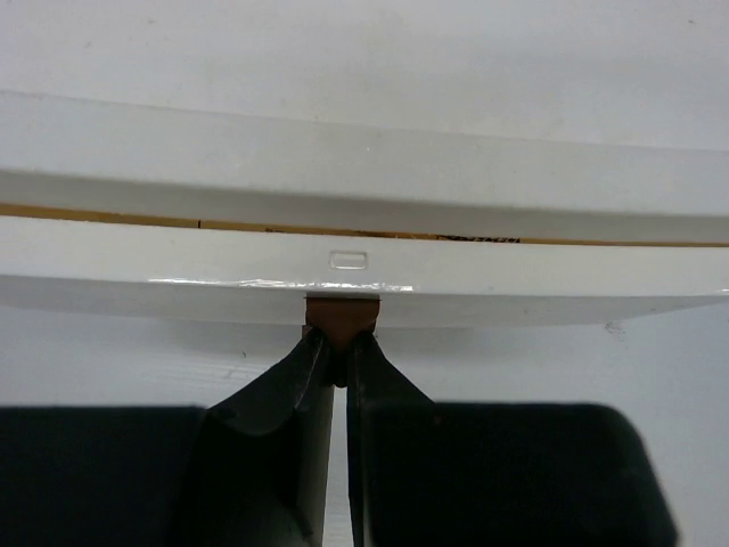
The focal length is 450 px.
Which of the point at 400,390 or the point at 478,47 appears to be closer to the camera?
the point at 400,390

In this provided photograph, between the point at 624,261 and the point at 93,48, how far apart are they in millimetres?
190

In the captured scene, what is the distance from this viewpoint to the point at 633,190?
0.099 metres

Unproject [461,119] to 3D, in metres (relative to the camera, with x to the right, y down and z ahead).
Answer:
(0.040, -0.064, 0.176)

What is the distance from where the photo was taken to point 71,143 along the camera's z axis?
8.8cm

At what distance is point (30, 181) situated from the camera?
8.8cm

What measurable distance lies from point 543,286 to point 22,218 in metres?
0.120

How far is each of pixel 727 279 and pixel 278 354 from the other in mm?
263

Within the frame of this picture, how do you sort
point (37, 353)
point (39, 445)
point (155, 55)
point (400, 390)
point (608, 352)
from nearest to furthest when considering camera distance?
point (39, 445)
point (400, 390)
point (155, 55)
point (37, 353)
point (608, 352)

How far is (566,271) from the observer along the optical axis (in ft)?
0.357

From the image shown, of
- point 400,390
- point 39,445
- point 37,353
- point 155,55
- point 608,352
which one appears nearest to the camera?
point 39,445

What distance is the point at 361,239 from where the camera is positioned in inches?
4.06

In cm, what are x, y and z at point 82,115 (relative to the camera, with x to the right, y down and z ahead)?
(-5.7, -3.4, 9.0)

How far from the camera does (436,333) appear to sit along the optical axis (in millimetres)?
340

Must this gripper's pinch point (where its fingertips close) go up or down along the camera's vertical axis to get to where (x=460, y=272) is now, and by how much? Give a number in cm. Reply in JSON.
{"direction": "up", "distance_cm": 1.9}

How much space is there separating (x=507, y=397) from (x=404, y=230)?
271mm

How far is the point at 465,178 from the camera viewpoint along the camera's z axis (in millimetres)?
95

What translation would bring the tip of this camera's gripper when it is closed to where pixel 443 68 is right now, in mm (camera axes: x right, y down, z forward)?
(39, -101, 27)

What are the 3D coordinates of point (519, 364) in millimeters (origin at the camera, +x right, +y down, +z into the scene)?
(123, 64, 342)

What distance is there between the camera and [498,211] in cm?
9.6

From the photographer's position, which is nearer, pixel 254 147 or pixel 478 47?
pixel 254 147

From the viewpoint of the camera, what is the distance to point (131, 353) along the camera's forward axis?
0.311 m

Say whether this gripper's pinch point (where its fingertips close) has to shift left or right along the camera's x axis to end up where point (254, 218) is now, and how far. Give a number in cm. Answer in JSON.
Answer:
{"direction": "left", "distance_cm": 1.8}

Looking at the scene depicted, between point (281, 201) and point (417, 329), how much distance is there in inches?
10.13

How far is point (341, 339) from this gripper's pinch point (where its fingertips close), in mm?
24

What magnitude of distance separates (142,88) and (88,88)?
0.019 metres

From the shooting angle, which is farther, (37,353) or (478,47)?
(37,353)
